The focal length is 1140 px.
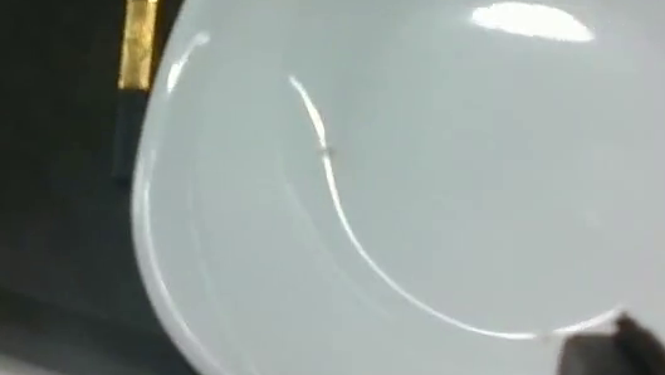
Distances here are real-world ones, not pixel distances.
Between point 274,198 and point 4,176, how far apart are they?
62mm

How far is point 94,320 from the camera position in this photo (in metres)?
0.234

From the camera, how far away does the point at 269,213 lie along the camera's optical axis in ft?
0.734

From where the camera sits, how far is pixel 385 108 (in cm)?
23.2

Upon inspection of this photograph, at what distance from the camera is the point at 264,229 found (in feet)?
0.727

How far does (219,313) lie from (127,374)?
3.3 cm

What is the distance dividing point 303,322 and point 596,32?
82 mm

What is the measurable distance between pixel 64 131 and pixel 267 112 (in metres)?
0.047

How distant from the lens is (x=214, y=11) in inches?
8.76

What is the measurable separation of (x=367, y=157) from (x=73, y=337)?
0.070 metres

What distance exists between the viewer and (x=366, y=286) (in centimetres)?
22.5

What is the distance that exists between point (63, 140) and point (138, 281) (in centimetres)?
3.5

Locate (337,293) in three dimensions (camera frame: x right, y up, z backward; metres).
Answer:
(0.001, -0.020, -0.222)

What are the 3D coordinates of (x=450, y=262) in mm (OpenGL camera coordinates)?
(23, -15, -226)

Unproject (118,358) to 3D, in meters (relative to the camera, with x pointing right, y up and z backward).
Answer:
(-0.043, -0.034, -0.231)

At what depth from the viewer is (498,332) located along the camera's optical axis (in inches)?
8.73

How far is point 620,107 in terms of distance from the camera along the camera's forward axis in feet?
0.746

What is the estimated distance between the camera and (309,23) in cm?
23.1
